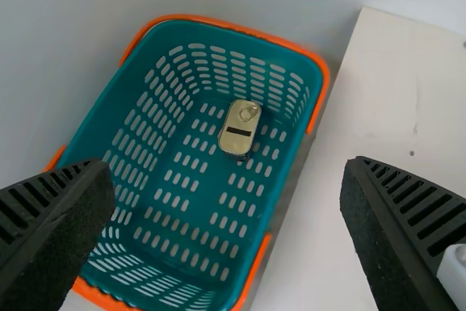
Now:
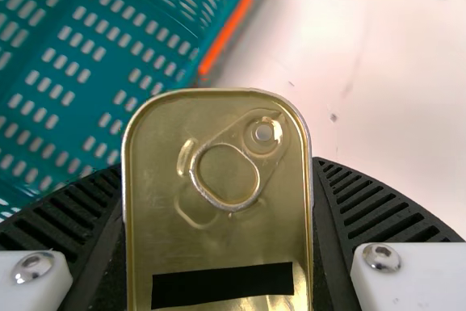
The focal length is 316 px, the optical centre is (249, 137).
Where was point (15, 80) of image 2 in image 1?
[158, 178]
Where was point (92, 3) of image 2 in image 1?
[203, 116]
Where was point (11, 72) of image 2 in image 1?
[156, 172]
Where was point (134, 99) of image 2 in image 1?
[243, 178]
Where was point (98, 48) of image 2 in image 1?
[210, 146]
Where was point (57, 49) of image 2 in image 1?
[183, 152]
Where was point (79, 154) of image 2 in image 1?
[208, 228]
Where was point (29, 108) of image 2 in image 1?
[167, 198]
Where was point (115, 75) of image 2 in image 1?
[226, 162]
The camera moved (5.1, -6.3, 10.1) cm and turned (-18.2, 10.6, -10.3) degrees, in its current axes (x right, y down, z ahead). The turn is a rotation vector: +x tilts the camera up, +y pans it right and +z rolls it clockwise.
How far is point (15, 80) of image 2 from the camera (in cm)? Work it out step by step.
Same point in image 1: (158, 178)
Lens distortion: small
With the camera's turn undone = (158, 178) rotated by (18.2, -10.6, 10.3) degrees = (91, 52)
Parallax in x = 91 - 15 = 76 px
Pixels from centre = 91 - 249 = -158 px
Depth = (focal length * move right - pixels from centre * move ahead) / parallax = (316 * 5.1 - (-158) * 10.1) / 76 = (1611.6 - (-1595.8)) / 76 = 3207.4 / 76 = 42.2 cm
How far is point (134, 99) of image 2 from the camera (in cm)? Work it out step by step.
Same point in image 1: (243, 178)
Lens distortion: small
With the camera's turn undone = (243, 178) rotated by (18.2, -10.6, 10.3) degrees = (185, 69)
Parallax in x = 185 - 134 = 51 px
Pixels from centre = 185 - 249 = -64 px
Depth = (focal length * move right - pixels from centre * move ahead) / parallax = (316 * 5.1 - (-64) * 10.1) / 51 = (1611.6 - (-646.4)) / 51 = 2258 / 51 = 44.3 cm
